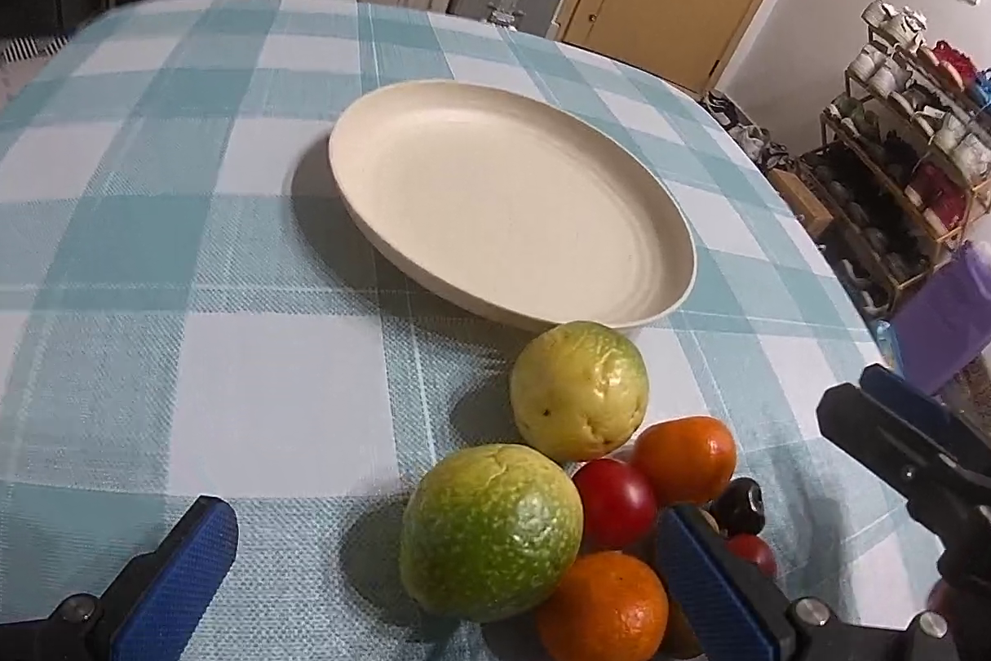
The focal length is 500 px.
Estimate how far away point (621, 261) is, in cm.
28.2
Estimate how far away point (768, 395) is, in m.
0.262
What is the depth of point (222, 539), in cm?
10.0
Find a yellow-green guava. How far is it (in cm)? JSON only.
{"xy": [579, 391], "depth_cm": 16.3}
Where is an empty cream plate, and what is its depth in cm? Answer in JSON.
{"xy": [508, 205], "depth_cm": 28.2}
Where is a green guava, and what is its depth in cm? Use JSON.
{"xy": [492, 531], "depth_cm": 12.6}
